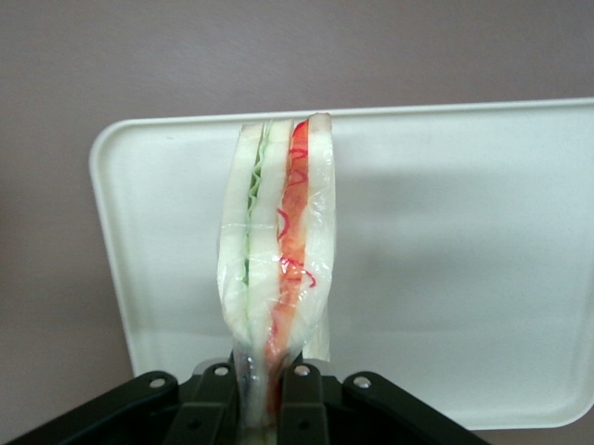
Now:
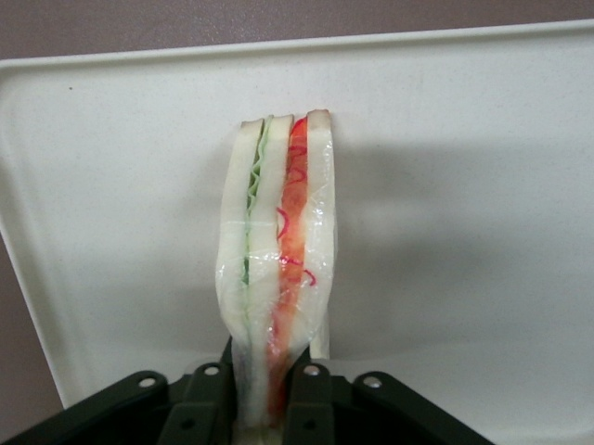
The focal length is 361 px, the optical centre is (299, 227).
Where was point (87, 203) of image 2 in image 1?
[174, 223]
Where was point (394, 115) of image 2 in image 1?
[412, 160]
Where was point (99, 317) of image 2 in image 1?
[173, 314]
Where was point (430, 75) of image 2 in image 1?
[438, 133]
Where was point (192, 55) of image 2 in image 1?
[265, 115]
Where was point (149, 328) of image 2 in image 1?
[213, 323]
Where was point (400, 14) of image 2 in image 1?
[417, 90]
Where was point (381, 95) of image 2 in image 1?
[403, 146]
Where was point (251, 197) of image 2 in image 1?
moved
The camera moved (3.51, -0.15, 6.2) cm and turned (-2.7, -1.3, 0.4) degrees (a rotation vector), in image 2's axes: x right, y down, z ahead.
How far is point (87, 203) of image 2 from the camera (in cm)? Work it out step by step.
Same point in image 1: (174, 223)
Lens distortion: small
Without the rotation = (174, 223) rotated by (2.7, 1.3, -0.4) degrees = (183, 207)
Disparity in x = 183 - 87 = 96 px
Pixels from centre = 183 - 299 = -116 px
Depth = (focal length * move right - pixels from centre * move ahead) / disparity = (361 * 3.51 - (-116) * 6.2) / 96 = (1267.11 - (-719.2)) / 96 = 1986.31 / 96 = 20.7 cm
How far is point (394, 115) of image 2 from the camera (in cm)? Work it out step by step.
Same point in image 1: (412, 160)
Lens distortion: small
Without the rotation = (412, 160) rotated by (2.7, 1.3, -0.4) degrees = (422, 141)
Disparity in x = 422 - 394 = 28 px
Pixels from centre = 422 - 299 = 123 px
Depth = (focal length * move right - pixels from centre * move ahead) / disparity = (361 * 3.51 - 123 * 6.2) / 28 = (1267.11 - 762.6) / 28 = 504.51 / 28 = 18.0 cm
